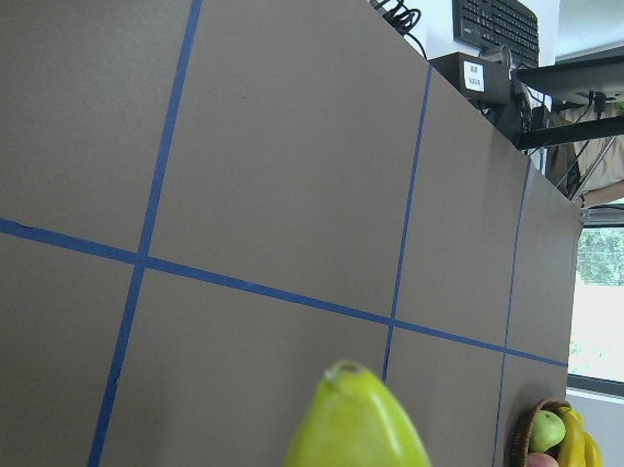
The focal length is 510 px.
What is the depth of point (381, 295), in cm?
69.2
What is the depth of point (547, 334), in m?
1.153
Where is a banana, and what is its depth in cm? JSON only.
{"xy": [572, 455], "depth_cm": 99.8}
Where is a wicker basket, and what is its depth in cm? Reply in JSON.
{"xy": [522, 430], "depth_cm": 100.5}
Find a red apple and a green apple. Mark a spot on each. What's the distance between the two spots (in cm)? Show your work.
Red apple: pixel (542, 466), depth ~ 96.5 cm
Green apple: pixel (546, 428), depth ~ 99.7 cm
Gap across the image ~ 6.6 cm
Depth gap = 99.7 - 96.5 = 3.2 cm
Distance = sqrt(gap across the image**2 + depth gap**2) = sqrt(6.6**2 + 3.2**2) = 7.3 cm
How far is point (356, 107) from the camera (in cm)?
64.8
